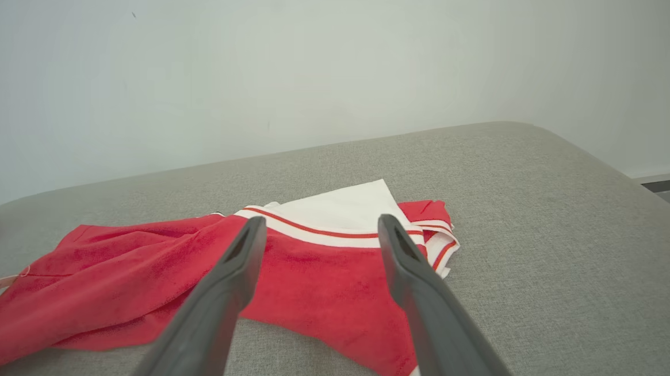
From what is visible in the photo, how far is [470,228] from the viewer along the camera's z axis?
0.856 feet

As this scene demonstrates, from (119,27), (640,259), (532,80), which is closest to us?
(640,259)

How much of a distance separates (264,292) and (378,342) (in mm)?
88

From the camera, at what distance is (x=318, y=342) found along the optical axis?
0.192 metres

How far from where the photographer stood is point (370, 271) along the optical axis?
0.190 m

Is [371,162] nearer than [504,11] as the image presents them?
Yes

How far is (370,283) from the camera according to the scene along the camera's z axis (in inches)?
7.33

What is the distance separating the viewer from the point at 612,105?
24.40 inches

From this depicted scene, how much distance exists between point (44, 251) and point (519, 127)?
69.3 cm

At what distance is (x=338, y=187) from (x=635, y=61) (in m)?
0.712

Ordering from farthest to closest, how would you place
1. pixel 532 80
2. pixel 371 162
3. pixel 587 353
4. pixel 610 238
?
pixel 532 80 → pixel 371 162 → pixel 610 238 → pixel 587 353

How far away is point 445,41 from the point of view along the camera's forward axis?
0.561 m

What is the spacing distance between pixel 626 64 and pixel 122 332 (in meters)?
0.938

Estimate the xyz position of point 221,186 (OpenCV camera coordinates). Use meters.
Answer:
(-0.159, -0.002, 0.392)

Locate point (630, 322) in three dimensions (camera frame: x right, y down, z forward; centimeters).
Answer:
(20.4, 9.2, 17.5)

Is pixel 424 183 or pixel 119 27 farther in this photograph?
pixel 119 27

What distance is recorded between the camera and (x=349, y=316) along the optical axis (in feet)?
0.575

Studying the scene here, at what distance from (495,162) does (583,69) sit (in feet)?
1.445

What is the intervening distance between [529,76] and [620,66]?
0.645ft

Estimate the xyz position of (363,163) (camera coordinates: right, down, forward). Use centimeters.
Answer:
(3.9, -3.4, 39.4)

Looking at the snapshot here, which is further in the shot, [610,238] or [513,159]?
[513,159]

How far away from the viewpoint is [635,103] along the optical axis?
61.7cm

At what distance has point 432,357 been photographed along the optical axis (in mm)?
59
